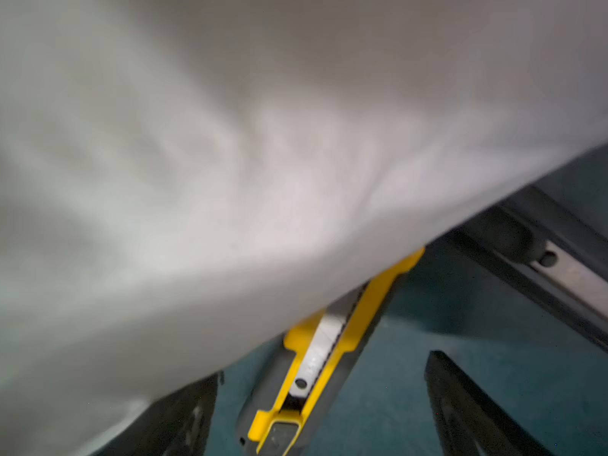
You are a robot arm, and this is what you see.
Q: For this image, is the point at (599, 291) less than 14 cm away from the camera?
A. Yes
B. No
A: A
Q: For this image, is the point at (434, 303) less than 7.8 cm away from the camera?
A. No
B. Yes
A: A
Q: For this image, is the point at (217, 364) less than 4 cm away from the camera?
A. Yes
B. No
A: B
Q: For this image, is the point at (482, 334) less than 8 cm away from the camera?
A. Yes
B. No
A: B
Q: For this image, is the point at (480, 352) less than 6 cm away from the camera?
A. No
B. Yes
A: A
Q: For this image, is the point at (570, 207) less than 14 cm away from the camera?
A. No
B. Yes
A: B
